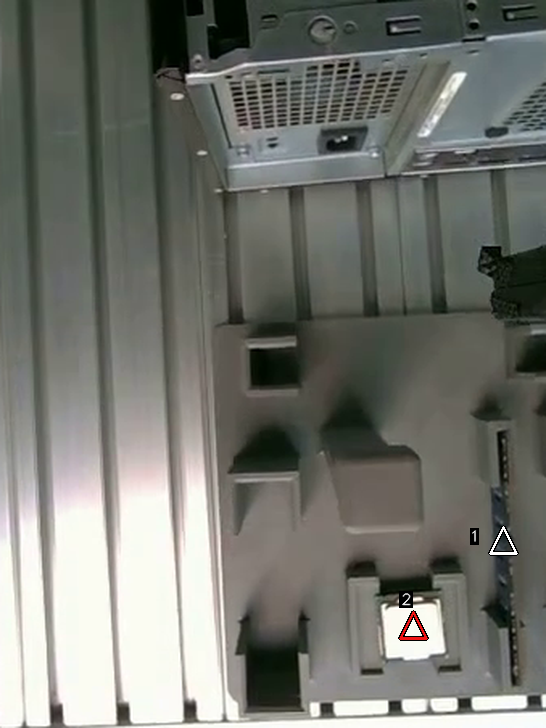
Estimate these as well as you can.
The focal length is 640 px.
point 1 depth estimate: 14 inches
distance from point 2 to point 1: 3 inches
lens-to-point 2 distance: 14 inches
